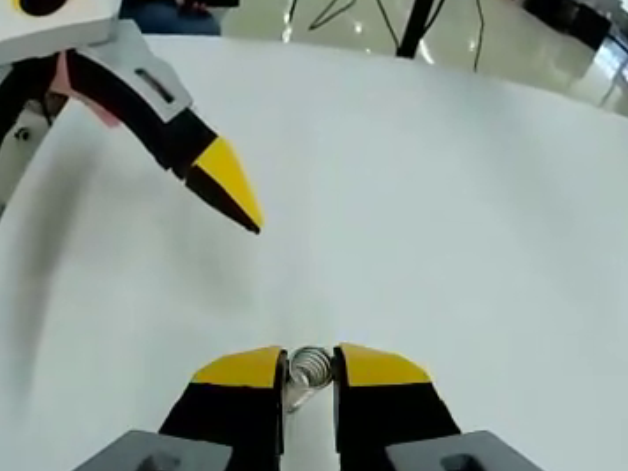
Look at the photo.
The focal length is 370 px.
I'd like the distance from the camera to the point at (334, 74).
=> 36.9 centimetres
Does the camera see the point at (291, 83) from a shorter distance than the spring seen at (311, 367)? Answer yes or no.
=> no
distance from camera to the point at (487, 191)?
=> 30.4 centimetres
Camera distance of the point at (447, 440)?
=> 6.0 centimetres
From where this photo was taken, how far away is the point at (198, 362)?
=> 18.8 centimetres
